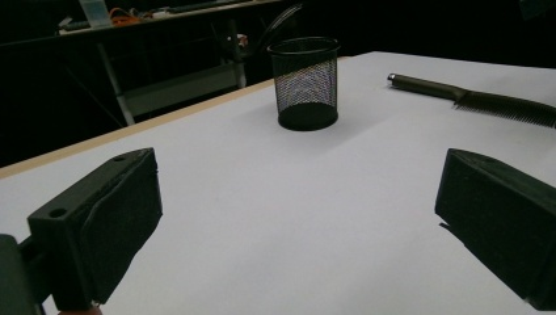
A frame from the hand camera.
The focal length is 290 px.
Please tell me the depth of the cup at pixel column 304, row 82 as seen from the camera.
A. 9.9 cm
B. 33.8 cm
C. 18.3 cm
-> B
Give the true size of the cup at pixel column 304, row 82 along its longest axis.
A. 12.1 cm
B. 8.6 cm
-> A
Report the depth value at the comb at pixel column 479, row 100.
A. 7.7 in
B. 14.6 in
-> B
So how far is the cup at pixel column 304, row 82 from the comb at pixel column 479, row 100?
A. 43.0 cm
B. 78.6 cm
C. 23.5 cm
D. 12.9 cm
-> C
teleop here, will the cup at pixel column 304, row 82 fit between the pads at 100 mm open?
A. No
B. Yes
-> B
